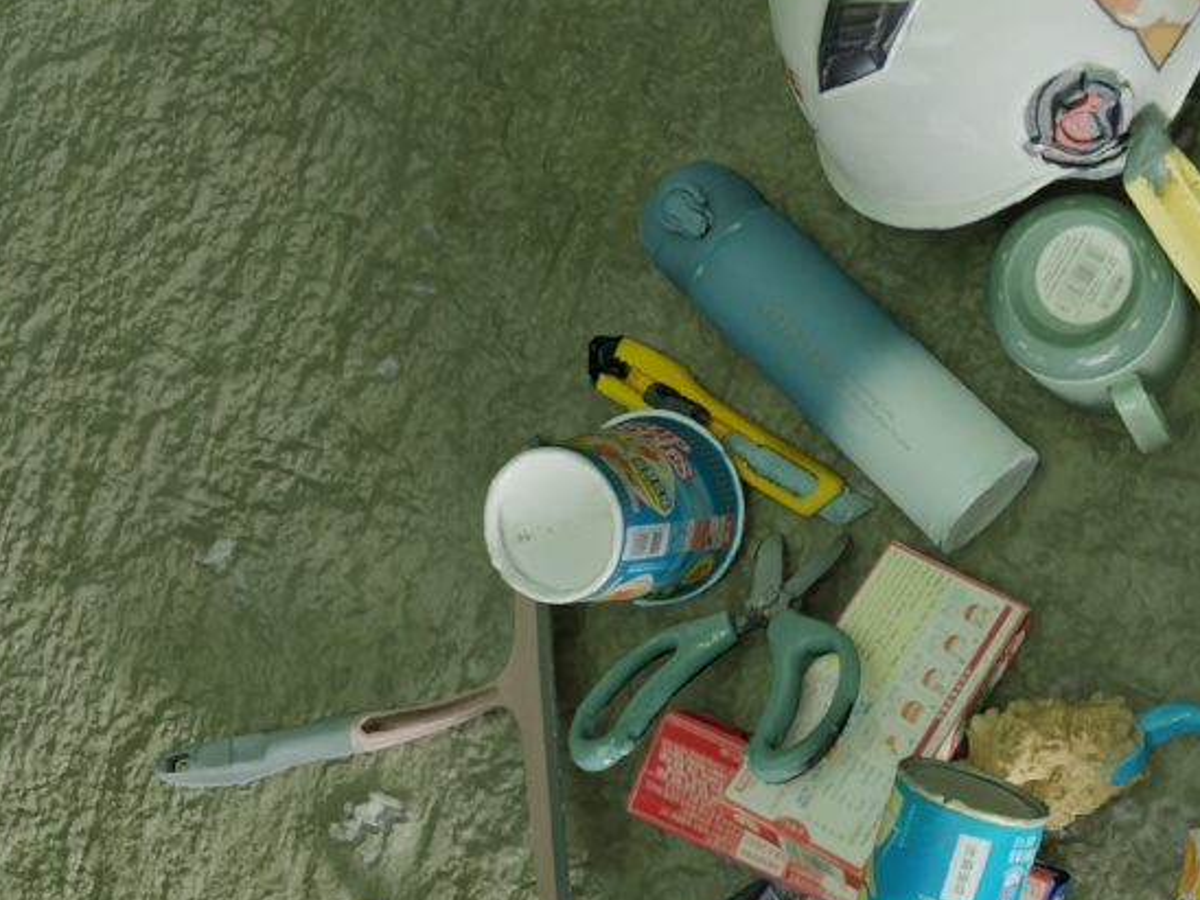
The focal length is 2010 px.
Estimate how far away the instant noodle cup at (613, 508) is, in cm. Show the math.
Edge pixels: (483, 508), (745, 508)
Actual size across the line of sight: about 12.4 cm
Apparent size = 745 - 483 = 262 px
Distance = focal length * actual size / apparent size = 2010 * 12.4 / 262 = 95.1 cm
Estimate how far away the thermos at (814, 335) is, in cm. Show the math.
Edge pixels: (656, 185), (1002, 513)
Actual size across the line of sight: about 22.5 cm
Apparent size = sqrt((1002 - 656)^2 + (513 - 185)^2) = 477 px
Distance = focal length * actual size / apparent size = 2010 * 22.5 / 477 = 94.8 cm
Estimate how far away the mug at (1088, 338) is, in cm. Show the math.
Edge pixels: (1135, 211), (1135, 446)
Actual size across the line of sight: about 10.5 cm
Apparent size = 446 - 211 = 235 px
Distance = focal length * actual size / apparent size = 2010 * 10.5 / 235 = 89.8 cm
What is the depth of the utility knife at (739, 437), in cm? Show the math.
Edge pixels: (588, 345), (862, 517)
Actual size across the line of sight: about 15.9 cm
Apparent size = sqrt((862 - 588)^2 + (517 - 345)^2) = 324 px
Distance = focal length * actual size / apparent size = 2010 * 15.9 / 324 = 98.6 cm
